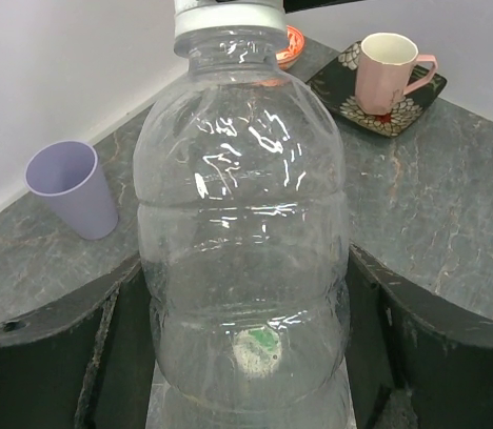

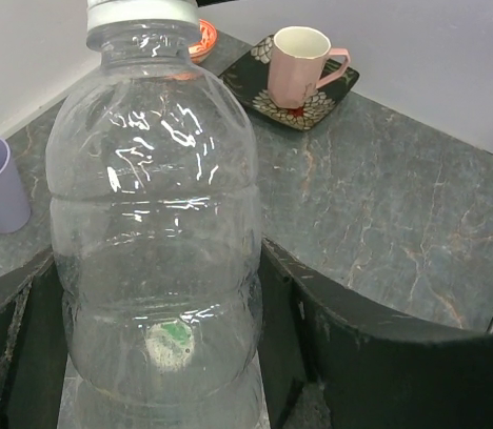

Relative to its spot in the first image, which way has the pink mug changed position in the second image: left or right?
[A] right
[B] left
[B]

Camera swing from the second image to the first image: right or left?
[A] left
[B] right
[A]

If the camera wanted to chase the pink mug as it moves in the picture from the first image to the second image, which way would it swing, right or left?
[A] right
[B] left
[B]

